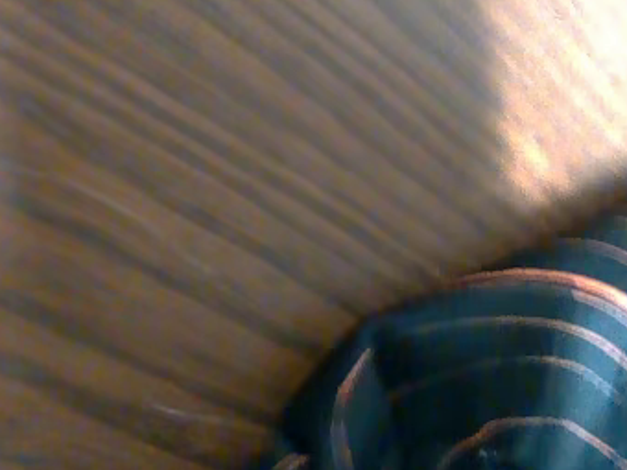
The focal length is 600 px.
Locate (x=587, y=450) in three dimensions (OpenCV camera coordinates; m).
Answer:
(0.052, 0.041, 0.107)

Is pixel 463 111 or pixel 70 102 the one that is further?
pixel 463 111

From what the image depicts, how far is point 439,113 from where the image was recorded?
0.363ft

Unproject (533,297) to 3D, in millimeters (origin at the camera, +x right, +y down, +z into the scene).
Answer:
(41, 12, 108)

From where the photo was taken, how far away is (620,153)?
13.3 centimetres

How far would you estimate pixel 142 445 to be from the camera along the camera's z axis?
0.09 meters

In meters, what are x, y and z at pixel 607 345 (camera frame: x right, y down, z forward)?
(0.058, 0.022, 0.111)

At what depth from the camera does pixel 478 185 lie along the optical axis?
115mm

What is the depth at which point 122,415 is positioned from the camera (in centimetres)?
8.9

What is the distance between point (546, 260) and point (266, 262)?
0.06 m

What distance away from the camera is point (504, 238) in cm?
11.9

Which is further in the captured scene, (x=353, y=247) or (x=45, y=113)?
(x=353, y=247)

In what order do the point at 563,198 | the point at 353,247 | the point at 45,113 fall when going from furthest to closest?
the point at 563,198, the point at 353,247, the point at 45,113

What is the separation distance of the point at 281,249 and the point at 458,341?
3.5 centimetres

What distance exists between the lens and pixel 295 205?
0.10 metres

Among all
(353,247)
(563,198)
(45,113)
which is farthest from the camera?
(563,198)

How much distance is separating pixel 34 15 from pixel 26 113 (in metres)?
0.01

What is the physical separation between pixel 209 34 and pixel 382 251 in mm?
45

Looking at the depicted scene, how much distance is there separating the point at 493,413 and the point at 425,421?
12mm

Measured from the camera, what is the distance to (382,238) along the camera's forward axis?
0.349 ft

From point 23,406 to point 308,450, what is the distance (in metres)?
0.04

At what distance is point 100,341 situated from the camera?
0.09 meters
